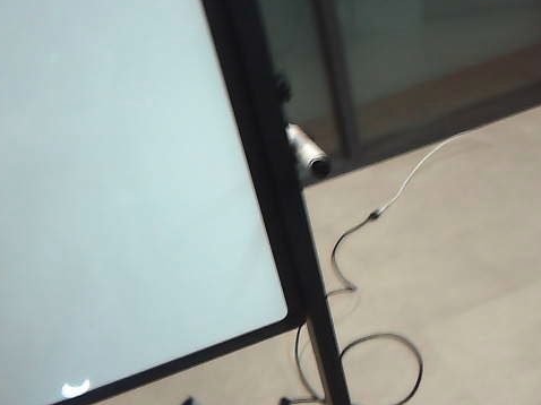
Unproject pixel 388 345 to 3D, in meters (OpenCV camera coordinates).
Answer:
(0.308, 0.372, 1.330)

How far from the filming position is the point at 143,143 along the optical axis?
387 mm

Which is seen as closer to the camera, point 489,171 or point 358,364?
point 358,364

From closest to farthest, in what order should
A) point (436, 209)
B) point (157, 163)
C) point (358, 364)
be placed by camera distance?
point (157, 163) → point (358, 364) → point (436, 209)

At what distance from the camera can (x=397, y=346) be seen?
131.8cm

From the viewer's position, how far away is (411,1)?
1.893m

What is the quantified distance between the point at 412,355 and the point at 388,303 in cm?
20.4

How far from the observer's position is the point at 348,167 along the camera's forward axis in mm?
2137

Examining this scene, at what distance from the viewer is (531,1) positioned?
2.041 meters

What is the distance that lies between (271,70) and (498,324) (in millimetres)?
1168

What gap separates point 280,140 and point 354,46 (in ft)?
5.343

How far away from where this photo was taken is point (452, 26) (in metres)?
1.988

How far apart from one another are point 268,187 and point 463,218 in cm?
146.4

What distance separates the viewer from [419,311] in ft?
4.611

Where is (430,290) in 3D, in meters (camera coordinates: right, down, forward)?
(0.462, 0.253, 1.471)

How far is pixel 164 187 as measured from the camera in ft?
1.330

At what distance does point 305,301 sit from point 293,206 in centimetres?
10.3

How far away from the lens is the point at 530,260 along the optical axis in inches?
58.18

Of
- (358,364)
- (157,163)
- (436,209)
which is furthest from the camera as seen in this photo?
(436,209)

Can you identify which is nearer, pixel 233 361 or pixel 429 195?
pixel 233 361

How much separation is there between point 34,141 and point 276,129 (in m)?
0.172

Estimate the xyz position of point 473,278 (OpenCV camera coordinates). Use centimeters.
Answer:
(58.7, 22.1, 147.2)

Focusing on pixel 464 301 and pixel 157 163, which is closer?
pixel 157 163
